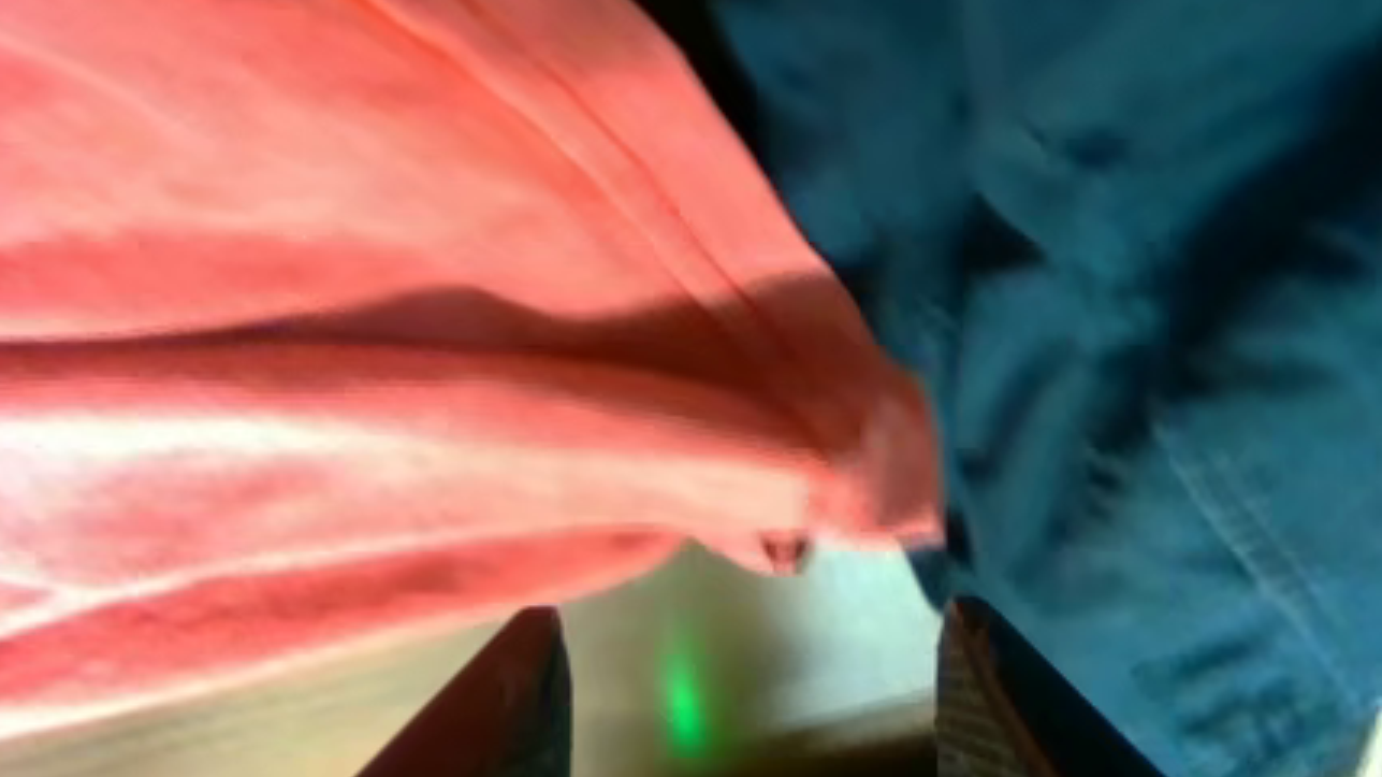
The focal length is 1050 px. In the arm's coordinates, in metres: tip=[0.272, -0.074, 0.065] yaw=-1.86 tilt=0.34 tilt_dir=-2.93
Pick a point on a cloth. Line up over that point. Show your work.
Cloth: pixel (288, 307)
Spot straight below the gripper: (675, 270)
Offset right in the image: about -0.053 m
Offset up in the image: about -0.005 m
Image right, in the arm's axes = (cos(yaw), sin(yaw)) = (cos(-1.86), sin(-1.86)) = (-0.285, -0.958)
Image up, in the arm's axes = (-sin(yaw), cos(yaw)) = (0.958, -0.285)
Move = offset right * image right + offset up * image up = -0.053 * (-0.285, -0.958) + (-0.005) * (0.958, -0.285) = (0.010, 0.052) m
Target = tip + move = (0.272, -0.074) + (0.010, 0.052) = (0.282, -0.022) m
Length of the move = sqrt(0.010^2 + 0.052^2) = 0.053 m
Lined up before the move (within 0.02 m)? 0.053 >= 0.02, so no
